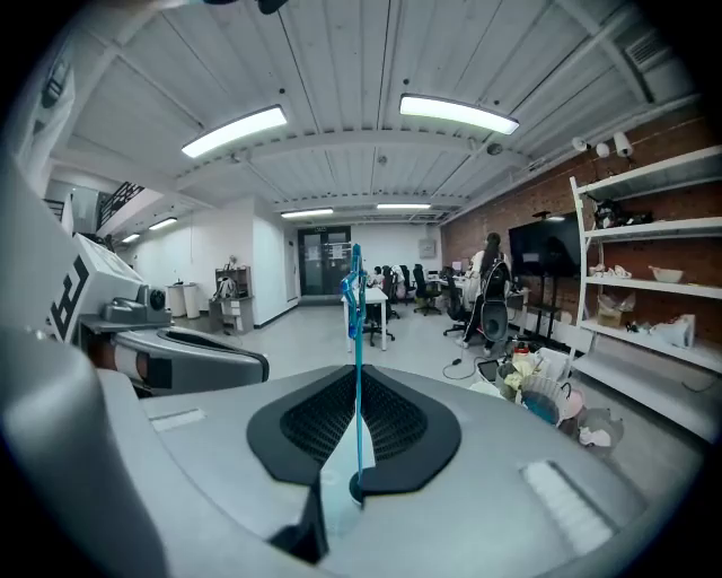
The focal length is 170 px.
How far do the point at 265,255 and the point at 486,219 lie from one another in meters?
4.924

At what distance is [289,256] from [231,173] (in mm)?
2790

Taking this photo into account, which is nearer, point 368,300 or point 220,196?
point 368,300

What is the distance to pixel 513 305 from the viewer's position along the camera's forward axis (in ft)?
7.465

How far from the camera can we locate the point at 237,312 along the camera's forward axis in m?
2.816

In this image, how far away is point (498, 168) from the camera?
84.64 inches

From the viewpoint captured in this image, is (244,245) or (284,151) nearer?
(284,151)

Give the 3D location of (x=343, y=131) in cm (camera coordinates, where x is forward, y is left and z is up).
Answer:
(166.4, 21.2, 187.2)

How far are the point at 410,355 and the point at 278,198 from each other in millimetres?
4090

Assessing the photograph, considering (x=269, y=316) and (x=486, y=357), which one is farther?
(x=269, y=316)

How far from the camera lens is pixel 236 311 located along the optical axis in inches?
110.79

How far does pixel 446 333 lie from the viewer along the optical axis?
99.82 inches

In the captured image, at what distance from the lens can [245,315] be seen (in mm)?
2953

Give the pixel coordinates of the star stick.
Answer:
[358, 329]

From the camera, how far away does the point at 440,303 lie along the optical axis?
14.704 feet

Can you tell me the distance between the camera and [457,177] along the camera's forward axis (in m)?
2.725

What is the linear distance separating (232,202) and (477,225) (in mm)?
5497

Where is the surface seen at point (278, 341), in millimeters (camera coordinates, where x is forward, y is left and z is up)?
(2614, 1389, -958)
